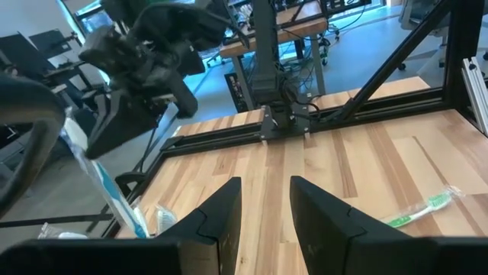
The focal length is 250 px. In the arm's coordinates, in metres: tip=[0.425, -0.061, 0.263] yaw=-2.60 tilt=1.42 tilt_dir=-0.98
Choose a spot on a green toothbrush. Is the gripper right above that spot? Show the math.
Green toothbrush: pixel (438, 202)
Where the gripper would land: below the picture
Gap right in the picture ≈ 0.206 m
Gap up in the picture ≈ 0.184 m
Picture right, in the arm's axes = (cos(yaw), sin(yaw)) = (cos(-2.60), sin(-2.60)) = (-0.857, -0.516)
Picture up, in the arm's axes = (-sin(yaw), cos(yaw)) = (0.516, -0.857)
Move = gap right × picture right + gap up × picture up = 0.206 × (-0.857, -0.516) + 0.184 × (0.516, -0.857) = (-0.082, -0.264) m
Goal = tip + move = (0.425, -0.061) + (-0.082, -0.264) = (0.343, -0.325) m
Length of the move = √((-0.082)² + (-0.264)²) = 0.276 m
Lined up (within 0.02 m)? 0.276 ≥ 0.02, so no
